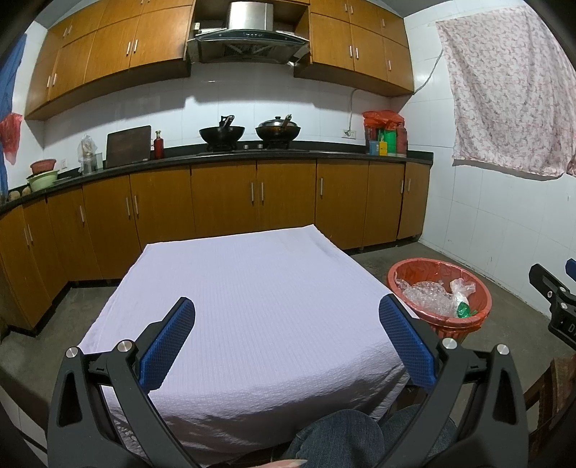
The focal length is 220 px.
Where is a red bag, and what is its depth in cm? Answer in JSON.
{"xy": [384, 118], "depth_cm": 171.3}
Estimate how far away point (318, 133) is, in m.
1.828
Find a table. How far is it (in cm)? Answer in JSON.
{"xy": [251, 288], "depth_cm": 43.4}
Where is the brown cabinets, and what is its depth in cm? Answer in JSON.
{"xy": [223, 201], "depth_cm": 124.0}
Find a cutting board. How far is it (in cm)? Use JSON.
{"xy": [127, 145], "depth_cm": 131.8}
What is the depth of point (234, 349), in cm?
28.0
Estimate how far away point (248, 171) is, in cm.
122.9
